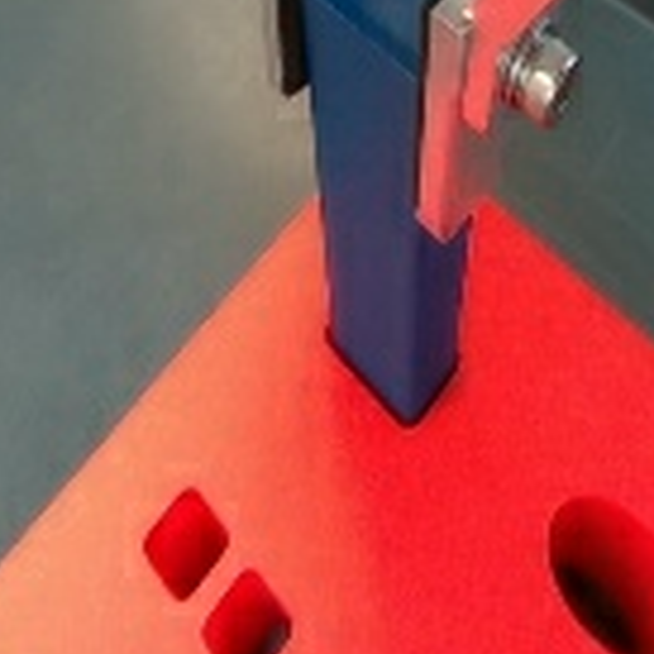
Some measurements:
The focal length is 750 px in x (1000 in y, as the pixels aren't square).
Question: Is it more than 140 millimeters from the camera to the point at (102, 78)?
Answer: yes

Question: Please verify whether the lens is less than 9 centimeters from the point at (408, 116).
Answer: no

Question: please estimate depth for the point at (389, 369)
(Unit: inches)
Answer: 7.6

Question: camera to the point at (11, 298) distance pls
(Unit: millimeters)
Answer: 293

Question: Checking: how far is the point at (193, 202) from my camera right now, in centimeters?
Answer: 30.2

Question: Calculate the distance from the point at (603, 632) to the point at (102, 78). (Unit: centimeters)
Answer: 26.1

